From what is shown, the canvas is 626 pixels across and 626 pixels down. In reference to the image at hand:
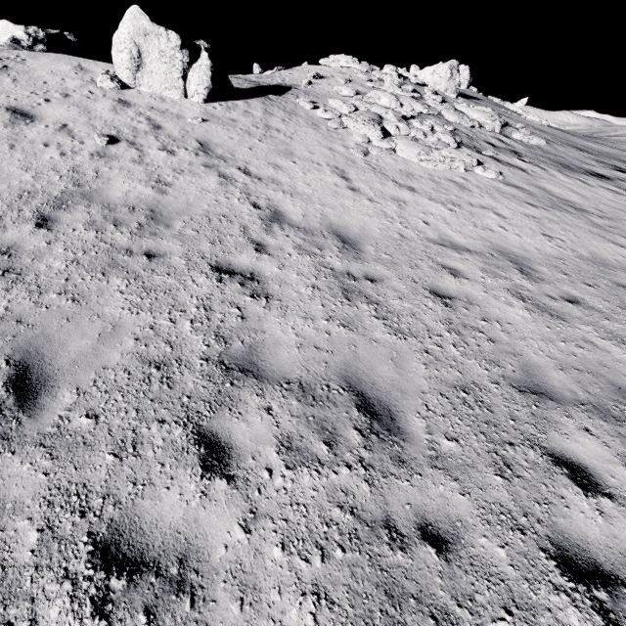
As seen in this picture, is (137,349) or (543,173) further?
(543,173)

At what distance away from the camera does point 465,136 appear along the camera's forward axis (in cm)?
1509

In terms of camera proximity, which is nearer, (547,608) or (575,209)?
(547,608)

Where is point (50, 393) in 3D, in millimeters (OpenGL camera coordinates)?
(-3001, -922, -3576)

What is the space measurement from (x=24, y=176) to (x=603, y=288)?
13.3 meters

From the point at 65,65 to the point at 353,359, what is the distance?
1709cm

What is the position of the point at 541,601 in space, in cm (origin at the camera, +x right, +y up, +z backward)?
(197, -248, -269)

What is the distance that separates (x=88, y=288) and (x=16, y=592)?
381cm

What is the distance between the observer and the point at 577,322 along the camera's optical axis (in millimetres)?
5883

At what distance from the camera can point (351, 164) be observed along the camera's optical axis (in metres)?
10.4

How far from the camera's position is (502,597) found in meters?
2.68

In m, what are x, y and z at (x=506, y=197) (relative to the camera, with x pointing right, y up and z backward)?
(6.32, 3.79, -10.24)

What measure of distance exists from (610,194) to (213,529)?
17.5 metres

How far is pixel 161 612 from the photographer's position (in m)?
2.38

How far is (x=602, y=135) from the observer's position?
253 feet

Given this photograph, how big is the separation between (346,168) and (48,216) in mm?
7898

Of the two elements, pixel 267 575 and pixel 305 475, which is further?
pixel 305 475

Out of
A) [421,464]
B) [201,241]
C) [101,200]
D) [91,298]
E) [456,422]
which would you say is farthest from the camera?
[101,200]

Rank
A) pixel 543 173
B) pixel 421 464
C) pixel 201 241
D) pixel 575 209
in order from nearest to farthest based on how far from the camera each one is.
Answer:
pixel 421 464, pixel 201 241, pixel 575 209, pixel 543 173

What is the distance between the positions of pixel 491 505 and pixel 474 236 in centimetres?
673

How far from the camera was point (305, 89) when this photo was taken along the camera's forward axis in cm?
1612

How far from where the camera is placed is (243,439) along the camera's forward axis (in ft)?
11.3

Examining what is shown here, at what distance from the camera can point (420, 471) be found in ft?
11.2
